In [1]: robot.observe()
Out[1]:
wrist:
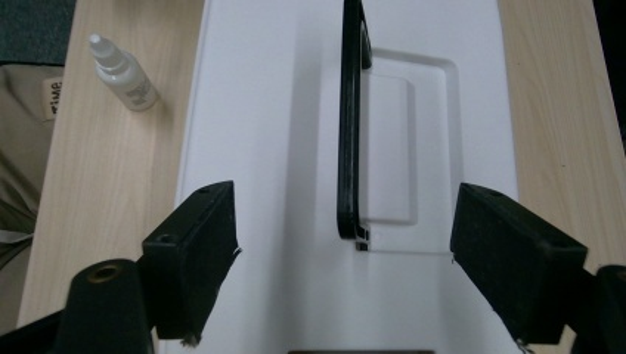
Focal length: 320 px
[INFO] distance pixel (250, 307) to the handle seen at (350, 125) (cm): 8.8
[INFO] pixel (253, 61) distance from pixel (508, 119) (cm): 14.7
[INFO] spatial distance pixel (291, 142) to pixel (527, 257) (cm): 10.9
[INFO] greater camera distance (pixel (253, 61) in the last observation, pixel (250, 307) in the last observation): pixel (253, 61) in the last observation
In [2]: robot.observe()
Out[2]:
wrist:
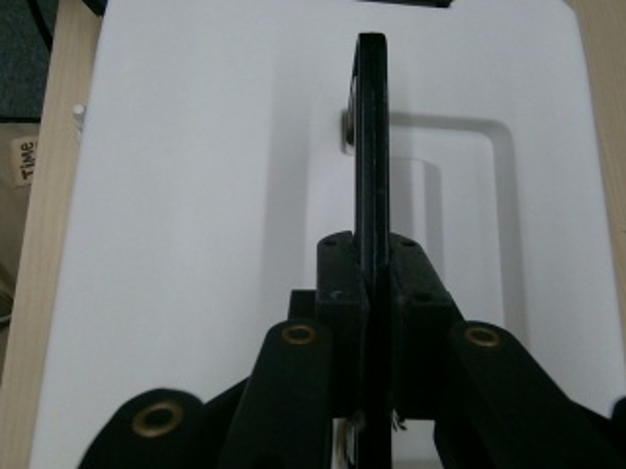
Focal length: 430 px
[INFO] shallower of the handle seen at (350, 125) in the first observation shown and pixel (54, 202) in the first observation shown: handle seen at (350, 125) in the first observation shown
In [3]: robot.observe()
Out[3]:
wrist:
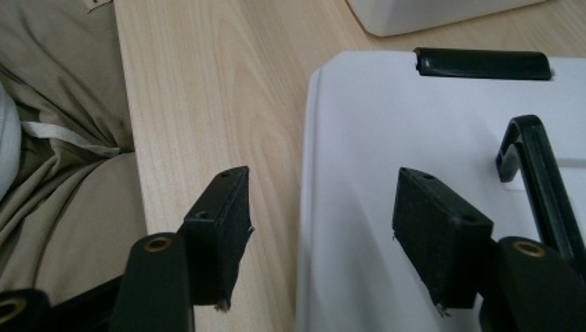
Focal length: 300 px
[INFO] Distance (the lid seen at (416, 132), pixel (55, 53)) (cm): 33.7
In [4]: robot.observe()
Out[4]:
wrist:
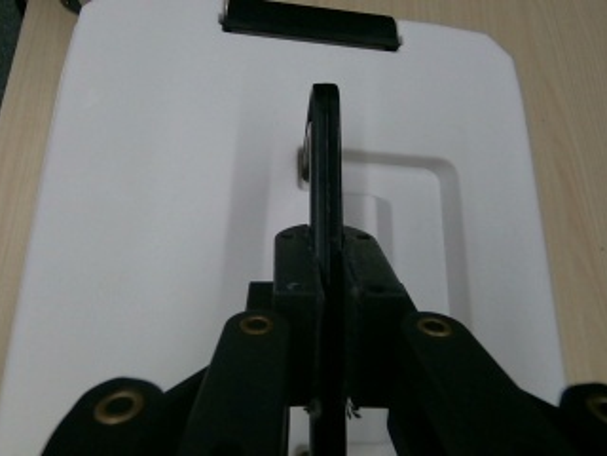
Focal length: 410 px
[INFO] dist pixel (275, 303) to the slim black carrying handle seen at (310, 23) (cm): 11.2
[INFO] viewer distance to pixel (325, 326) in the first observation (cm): 14.2
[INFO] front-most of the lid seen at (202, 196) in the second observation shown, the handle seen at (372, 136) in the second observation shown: handle
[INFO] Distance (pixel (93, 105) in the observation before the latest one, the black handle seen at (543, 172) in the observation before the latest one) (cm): 35.0
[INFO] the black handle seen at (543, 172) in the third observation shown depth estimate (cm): 7.9
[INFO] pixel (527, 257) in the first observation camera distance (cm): 7.2
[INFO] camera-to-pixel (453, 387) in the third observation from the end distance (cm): 6.6
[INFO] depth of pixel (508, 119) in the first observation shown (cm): 18.4
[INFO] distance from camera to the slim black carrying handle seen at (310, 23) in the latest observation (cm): 14.6
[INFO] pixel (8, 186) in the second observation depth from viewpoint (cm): 40.0
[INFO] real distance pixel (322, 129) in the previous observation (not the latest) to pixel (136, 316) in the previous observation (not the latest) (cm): 11.0
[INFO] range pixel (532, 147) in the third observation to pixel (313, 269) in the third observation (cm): 8.4
